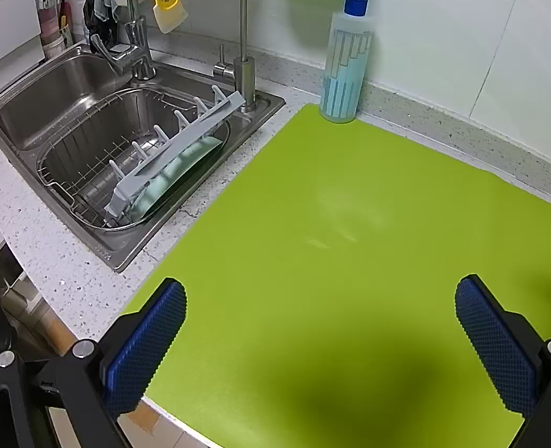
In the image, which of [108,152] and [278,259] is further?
[108,152]

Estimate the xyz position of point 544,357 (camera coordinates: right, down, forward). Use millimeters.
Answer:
(67, 37, 57)

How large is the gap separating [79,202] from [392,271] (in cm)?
43.8

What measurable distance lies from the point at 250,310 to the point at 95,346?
0.260 metres

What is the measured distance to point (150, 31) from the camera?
660 mm

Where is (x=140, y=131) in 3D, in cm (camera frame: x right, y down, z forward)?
(-29.4, -18.7, 63.0)

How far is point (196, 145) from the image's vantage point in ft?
1.304

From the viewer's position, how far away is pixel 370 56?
457mm

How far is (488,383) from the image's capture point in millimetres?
263

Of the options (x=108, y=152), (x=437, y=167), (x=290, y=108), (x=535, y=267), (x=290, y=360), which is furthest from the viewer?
(x=108, y=152)

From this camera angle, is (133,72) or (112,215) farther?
(133,72)

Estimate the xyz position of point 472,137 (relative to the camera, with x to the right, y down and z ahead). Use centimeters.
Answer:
(32.0, -13.8, 44.5)

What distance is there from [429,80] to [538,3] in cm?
22.2

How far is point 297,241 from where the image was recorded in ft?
1.237

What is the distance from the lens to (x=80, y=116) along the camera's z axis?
0.542 m

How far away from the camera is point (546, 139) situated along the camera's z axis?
0.371 metres

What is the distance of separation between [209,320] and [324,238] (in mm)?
162

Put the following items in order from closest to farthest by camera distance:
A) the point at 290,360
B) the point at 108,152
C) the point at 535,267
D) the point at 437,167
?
the point at 290,360 < the point at 535,267 < the point at 437,167 < the point at 108,152

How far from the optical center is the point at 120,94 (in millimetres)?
587

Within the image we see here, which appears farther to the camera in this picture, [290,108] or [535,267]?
[290,108]

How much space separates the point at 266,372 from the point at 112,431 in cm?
26.0

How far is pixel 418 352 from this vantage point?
29.3 cm

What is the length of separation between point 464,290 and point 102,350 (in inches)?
4.52
